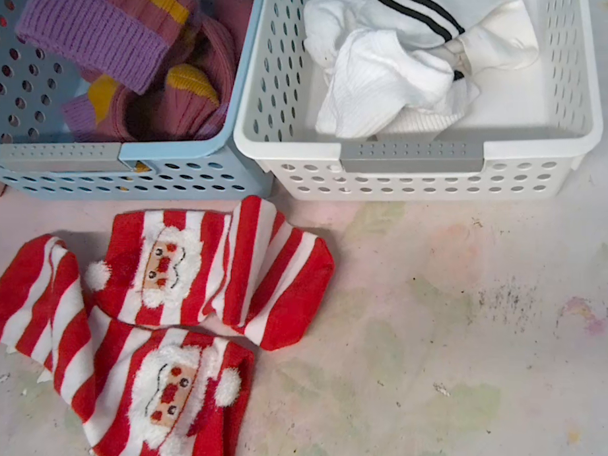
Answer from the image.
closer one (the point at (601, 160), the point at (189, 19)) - the point at (601, 160)
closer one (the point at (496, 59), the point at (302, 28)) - the point at (496, 59)
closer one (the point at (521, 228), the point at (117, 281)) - the point at (521, 228)
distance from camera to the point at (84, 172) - 353 millimeters
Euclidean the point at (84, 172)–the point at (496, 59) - 308 millimeters
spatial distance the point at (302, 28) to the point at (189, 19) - 86 millimeters
